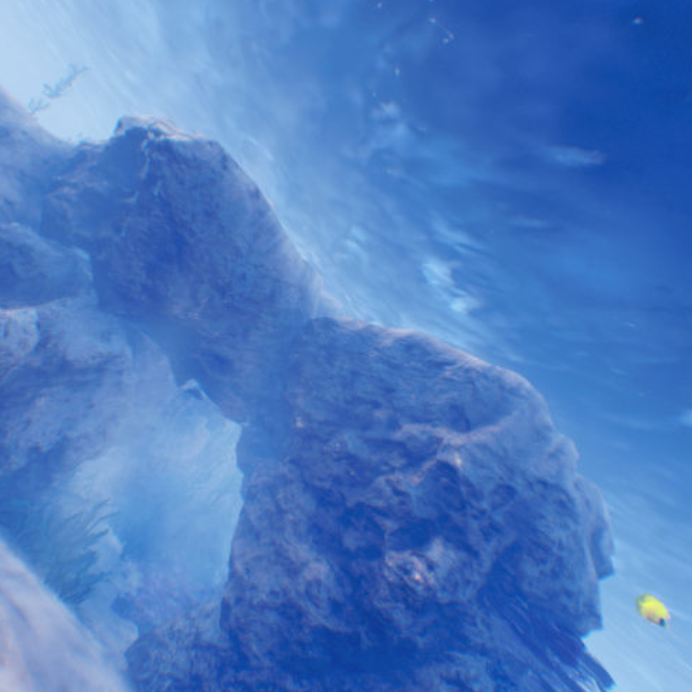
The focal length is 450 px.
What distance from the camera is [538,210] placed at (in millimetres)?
9618

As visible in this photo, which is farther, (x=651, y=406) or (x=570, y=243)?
(x=651, y=406)

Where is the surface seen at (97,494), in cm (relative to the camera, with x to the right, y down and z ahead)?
(-750, 438, 1368)

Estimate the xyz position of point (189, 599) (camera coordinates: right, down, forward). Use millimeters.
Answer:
(-4112, 6510, 12212)

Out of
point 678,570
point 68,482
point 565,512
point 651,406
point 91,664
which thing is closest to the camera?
point 91,664

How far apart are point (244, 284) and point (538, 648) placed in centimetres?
828

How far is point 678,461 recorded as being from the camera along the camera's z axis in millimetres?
12691

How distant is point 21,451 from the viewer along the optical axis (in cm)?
825

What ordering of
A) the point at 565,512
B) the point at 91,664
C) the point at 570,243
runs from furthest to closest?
the point at 570,243 → the point at 565,512 → the point at 91,664

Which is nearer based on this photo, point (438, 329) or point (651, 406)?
point (651, 406)

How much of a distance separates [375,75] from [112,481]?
1407 cm

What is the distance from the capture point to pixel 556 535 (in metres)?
8.42

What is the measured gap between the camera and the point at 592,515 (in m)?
9.43

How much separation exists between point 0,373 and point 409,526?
712cm

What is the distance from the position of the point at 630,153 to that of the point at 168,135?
7.98 meters

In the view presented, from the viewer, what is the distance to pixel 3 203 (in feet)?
27.9

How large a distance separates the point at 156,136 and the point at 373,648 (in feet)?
31.3

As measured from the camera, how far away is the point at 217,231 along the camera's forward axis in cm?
860

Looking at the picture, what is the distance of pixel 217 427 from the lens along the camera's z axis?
1773 cm

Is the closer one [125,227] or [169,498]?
[125,227]

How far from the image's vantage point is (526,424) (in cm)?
908

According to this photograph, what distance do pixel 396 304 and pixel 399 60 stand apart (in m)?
10.8

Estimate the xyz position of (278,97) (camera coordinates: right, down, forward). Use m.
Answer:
(-2.17, -8.03, 13.83)
